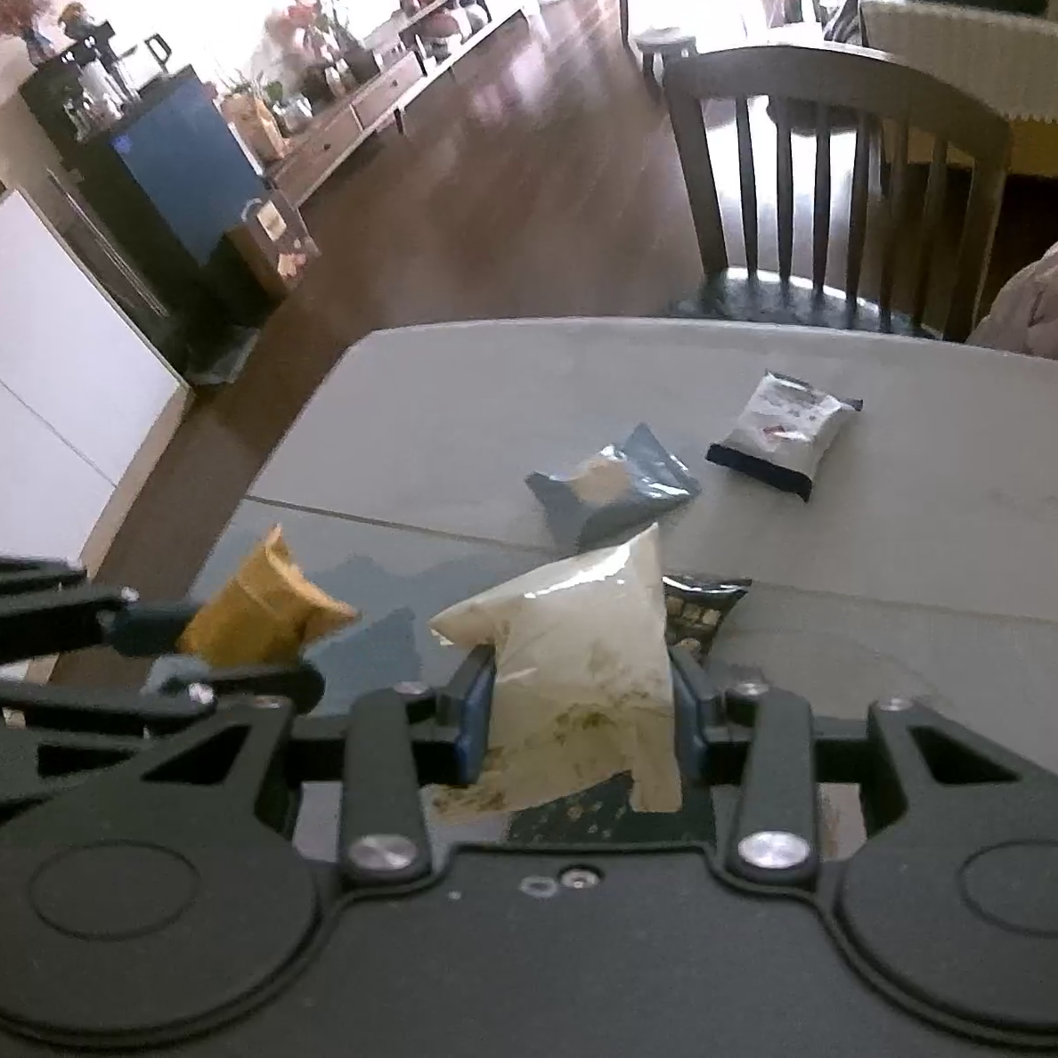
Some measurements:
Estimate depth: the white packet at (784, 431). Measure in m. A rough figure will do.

0.36 m

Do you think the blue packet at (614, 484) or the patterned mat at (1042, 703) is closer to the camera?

the patterned mat

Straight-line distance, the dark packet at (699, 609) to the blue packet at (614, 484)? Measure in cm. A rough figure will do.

10 cm

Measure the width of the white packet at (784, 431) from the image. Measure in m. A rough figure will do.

0.05 m

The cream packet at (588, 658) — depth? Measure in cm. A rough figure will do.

13 cm

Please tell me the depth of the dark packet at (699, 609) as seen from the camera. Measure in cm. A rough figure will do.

31 cm

